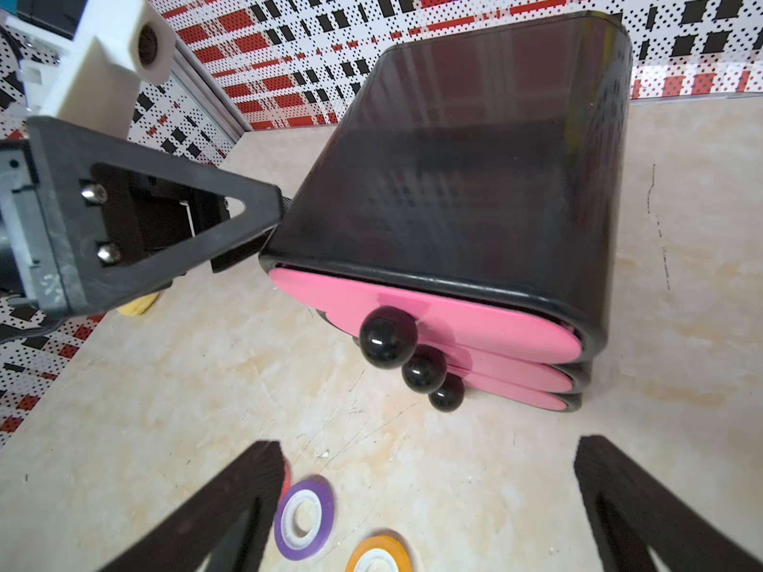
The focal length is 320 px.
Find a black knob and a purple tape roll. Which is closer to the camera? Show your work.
Black knob: at (388, 334), depth ≈ 15.3 cm
Purple tape roll: at (312, 491), depth ≈ 29.0 cm
Compare the depths: 15.3 < 29.0
Closer to the camera: black knob
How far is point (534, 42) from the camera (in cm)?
20.3
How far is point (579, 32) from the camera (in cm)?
19.6
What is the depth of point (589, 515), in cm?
8.9
